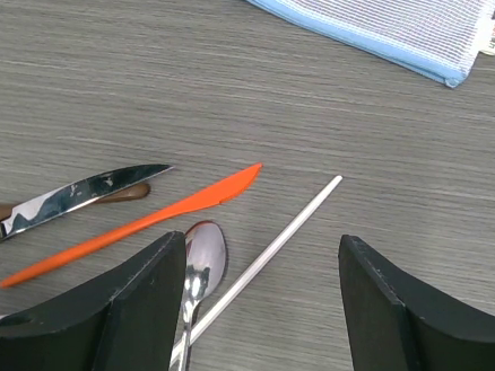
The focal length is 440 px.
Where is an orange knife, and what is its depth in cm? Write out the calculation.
Pixel: (229, 187)
Endpoints: (9, 287), (257, 175)
Size in the image = √((257 - 9)² + (287 - 175)²) = 272 px
Actual size ≈ 17.9 cm
Distance = focal length × actual size / size in the image = 440 × 17.9 / 272 = 29.0 cm
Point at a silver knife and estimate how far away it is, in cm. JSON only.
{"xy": [77, 194], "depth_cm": 28.9}
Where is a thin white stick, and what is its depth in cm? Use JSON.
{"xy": [313, 205], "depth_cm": 28.6}
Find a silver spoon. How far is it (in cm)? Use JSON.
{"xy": [205, 238], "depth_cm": 28.7}
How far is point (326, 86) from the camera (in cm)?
30.4
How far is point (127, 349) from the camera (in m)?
0.09
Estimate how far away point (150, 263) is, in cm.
11.5
